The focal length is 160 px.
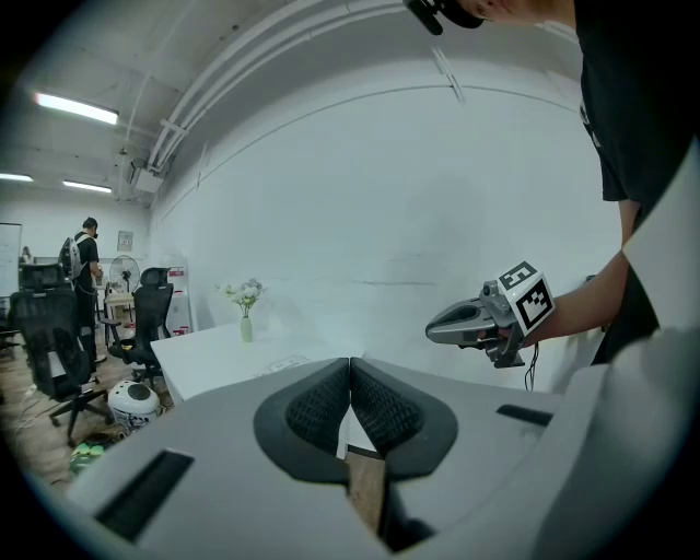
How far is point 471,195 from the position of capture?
55.9 centimetres

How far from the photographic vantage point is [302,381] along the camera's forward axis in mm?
76

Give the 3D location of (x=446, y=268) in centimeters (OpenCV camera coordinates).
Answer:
(38.6, -4.2, 61.8)

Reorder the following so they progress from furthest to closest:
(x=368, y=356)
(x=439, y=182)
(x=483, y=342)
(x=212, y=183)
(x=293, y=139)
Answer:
(x=212, y=183) > (x=293, y=139) > (x=368, y=356) > (x=439, y=182) > (x=483, y=342)

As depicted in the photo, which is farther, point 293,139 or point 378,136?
point 293,139

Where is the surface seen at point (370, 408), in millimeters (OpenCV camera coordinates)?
(11, 78, 84)

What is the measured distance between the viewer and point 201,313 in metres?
1.370

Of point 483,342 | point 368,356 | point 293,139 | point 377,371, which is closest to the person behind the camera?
point 377,371

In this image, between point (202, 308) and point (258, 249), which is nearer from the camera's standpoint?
point (258, 249)

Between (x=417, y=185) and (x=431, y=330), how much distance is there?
0.651 meters

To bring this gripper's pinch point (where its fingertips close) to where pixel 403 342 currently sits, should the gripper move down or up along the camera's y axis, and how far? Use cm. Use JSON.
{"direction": "down", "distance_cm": 23.1}

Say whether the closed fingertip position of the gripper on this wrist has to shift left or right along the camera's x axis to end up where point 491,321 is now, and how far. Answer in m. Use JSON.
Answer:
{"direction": "right", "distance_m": 0.191}

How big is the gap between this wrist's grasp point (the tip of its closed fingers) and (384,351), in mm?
686

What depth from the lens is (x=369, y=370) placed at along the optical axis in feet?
0.304

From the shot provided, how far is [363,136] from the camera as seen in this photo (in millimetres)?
706

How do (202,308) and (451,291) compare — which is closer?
(451,291)

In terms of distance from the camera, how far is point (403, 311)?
27.01 inches

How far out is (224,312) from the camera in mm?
1176

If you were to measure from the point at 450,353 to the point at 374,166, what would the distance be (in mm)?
918

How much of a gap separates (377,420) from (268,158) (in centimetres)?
142.2

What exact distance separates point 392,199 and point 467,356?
75.9 centimetres

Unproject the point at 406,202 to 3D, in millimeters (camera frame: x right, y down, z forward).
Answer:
(235, -329, 660)

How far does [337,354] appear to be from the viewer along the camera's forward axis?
2.338 ft

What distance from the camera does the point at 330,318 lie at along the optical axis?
31.91 inches

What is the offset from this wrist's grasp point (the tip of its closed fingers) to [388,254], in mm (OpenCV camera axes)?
(152, -159, 589)

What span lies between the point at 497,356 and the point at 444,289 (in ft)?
1.511

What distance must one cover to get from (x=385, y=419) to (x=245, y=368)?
27.31 inches
